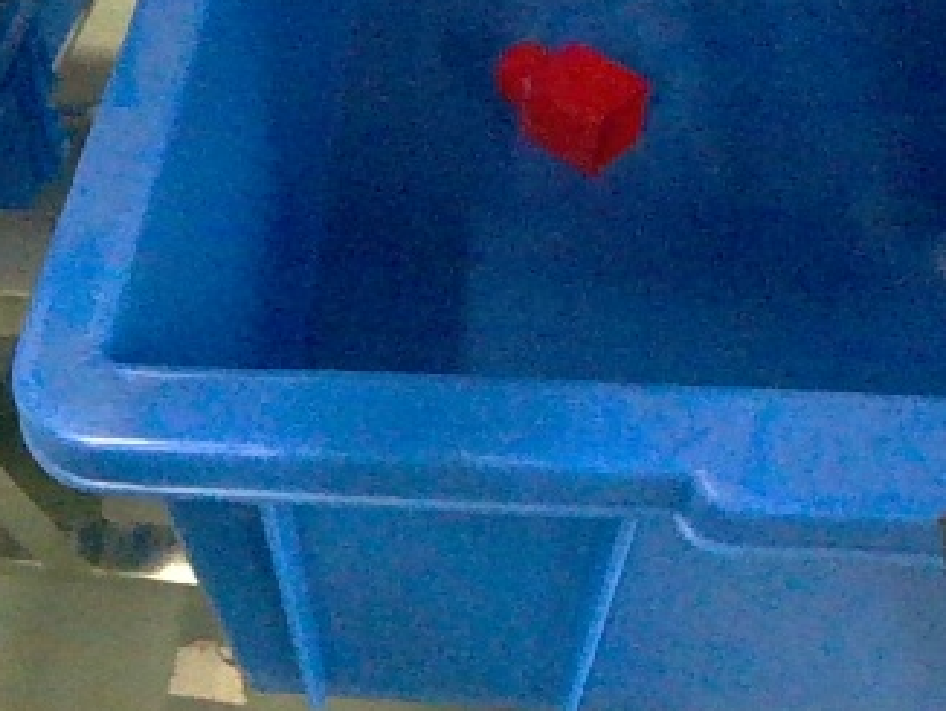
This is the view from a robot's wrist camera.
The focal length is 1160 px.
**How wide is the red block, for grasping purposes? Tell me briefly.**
Close to 0.045 m.

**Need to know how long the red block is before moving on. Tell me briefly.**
Roughly 0.064 m at its longest.

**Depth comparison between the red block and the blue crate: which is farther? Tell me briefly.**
Looks like the red block.

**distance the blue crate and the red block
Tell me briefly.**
roughly 0.281 m

